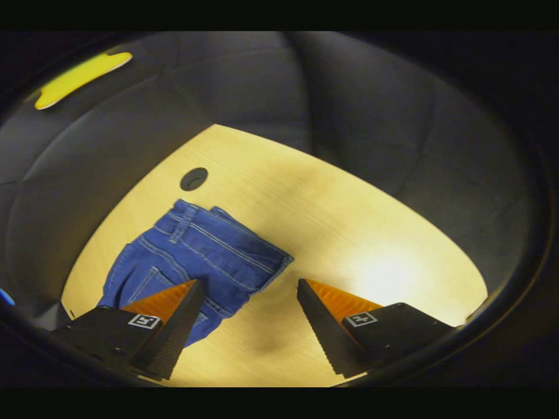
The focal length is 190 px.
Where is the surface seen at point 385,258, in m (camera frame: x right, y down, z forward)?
(0.128, 0.062, 0.188)

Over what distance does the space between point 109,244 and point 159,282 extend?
23.0 centimetres

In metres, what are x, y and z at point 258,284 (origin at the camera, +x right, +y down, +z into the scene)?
(-0.021, 0.095, 0.192)

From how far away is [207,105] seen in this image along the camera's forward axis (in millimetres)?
327

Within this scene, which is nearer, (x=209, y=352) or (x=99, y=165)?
(x=209, y=352)

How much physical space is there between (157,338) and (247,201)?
0.715 ft

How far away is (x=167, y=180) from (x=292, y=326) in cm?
34.5

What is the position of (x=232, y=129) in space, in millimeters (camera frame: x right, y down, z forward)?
(-92, -190, 345)

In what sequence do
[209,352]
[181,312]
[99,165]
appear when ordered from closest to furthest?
[181,312], [209,352], [99,165]

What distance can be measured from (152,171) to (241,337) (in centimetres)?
40.2

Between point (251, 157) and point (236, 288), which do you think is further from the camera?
point (251, 157)

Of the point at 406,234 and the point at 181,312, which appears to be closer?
the point at 181,312

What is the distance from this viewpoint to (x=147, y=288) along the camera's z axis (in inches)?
7.06

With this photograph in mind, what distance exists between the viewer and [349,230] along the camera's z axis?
0.693 feet

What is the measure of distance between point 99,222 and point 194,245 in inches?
12.91

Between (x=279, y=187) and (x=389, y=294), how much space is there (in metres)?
0.211

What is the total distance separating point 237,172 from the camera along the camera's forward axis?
28.1 cm

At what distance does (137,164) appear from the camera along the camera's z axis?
11.70 inches

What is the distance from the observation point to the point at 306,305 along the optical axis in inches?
4.87

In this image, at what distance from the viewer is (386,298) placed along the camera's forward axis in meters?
0.165

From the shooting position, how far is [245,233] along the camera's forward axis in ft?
0.725

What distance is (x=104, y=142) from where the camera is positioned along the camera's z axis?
20.2 centimetres

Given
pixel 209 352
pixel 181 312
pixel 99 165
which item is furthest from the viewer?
pixel 99 165
